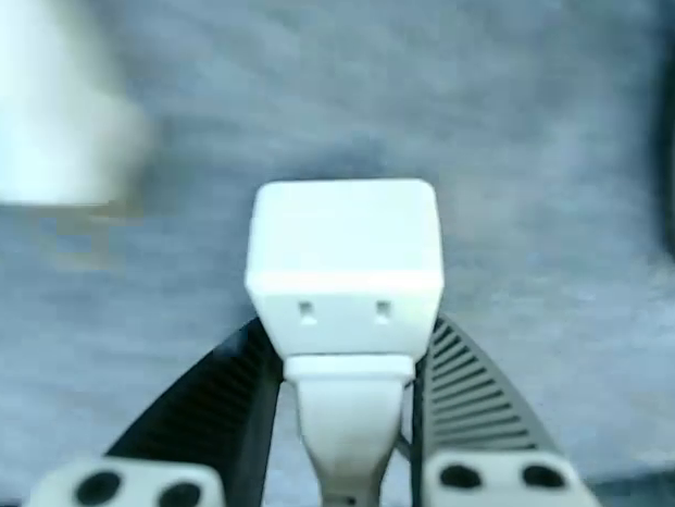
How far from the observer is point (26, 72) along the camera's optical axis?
7.5 centimetres

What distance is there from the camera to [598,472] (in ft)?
0.650

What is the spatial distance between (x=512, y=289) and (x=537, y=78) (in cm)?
5.2

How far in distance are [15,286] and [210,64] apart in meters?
0.072

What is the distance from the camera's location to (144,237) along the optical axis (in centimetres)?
10.1

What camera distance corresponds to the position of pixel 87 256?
104 millimetres

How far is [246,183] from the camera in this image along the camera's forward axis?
9.4 centimetres

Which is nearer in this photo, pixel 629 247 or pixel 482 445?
pixel 482 445

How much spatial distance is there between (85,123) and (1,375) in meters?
0.089

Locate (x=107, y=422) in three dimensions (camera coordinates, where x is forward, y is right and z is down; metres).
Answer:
(0.152, -0.071, 0.052)

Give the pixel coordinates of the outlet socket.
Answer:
[346,247]

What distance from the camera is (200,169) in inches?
3.52

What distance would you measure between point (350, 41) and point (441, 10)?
0.045ft

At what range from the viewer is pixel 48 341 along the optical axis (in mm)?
123

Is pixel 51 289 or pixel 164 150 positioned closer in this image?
pixel 164 150

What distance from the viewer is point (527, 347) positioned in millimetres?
135

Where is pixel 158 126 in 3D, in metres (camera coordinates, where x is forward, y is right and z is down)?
(0.083, -0.030, -0.021)
